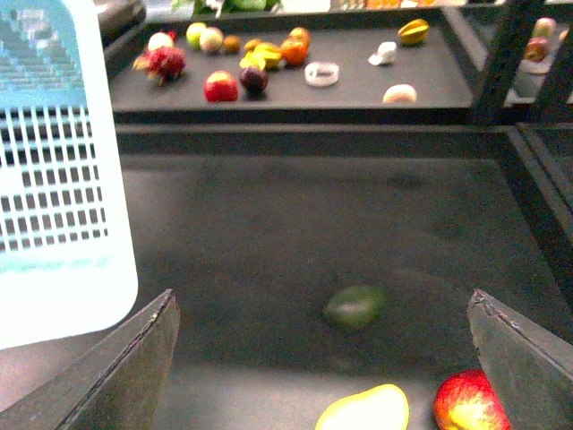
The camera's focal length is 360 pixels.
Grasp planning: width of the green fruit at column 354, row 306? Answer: approx. 7.8cm
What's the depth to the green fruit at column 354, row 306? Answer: approx. 48.3cm
